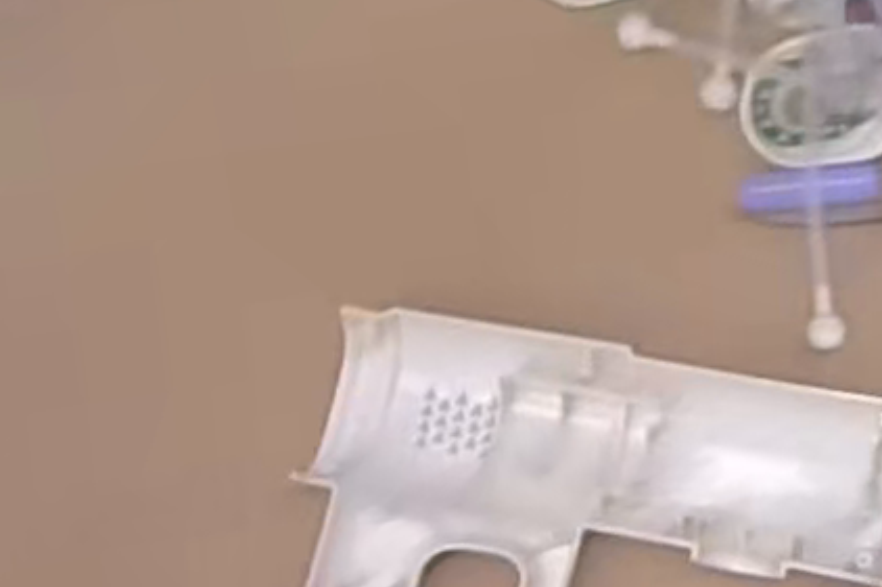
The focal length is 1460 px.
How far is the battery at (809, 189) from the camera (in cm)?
52.4
